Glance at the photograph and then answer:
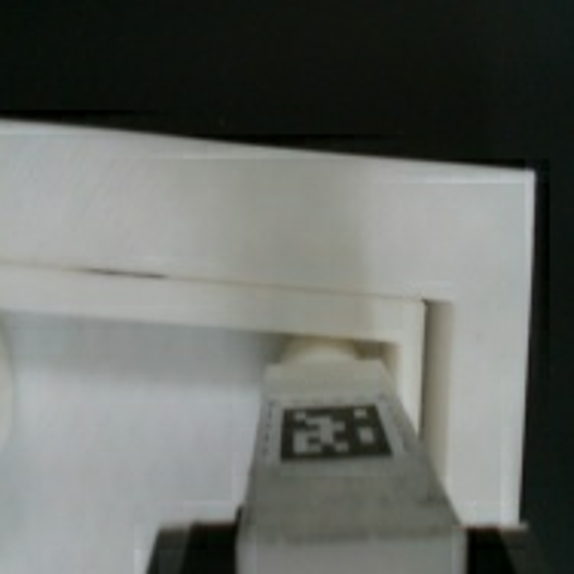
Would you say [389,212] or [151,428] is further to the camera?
[151,428]

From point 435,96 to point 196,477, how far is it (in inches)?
4.02

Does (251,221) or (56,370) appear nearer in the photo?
(251,221)

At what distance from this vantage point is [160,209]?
0.127 m

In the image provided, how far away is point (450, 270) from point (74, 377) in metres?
0.116

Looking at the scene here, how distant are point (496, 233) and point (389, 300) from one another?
0.029 meters

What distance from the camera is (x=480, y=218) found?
0.123 m

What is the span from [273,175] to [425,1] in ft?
0.200

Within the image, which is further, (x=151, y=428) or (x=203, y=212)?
(x=151, y=428)

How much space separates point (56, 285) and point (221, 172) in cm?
4.6

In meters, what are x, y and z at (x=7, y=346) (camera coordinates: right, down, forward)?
(-0.086, 0.010, 0.154)

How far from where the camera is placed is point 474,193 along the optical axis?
0.404ft

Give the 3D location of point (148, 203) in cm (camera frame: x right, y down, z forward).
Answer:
(-3.6, -1.2, 12.7)

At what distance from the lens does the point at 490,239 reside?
0.406ft

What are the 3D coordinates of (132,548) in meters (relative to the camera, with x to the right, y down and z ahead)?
(-0.050, 0.048, 0.160)

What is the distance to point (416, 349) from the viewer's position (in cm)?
12.6

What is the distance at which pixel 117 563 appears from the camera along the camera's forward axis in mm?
161

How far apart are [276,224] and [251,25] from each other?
0.144 feet

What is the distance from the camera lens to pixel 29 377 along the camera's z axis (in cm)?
15.7

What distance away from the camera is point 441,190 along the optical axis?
0.123m

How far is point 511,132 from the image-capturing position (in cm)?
14.8
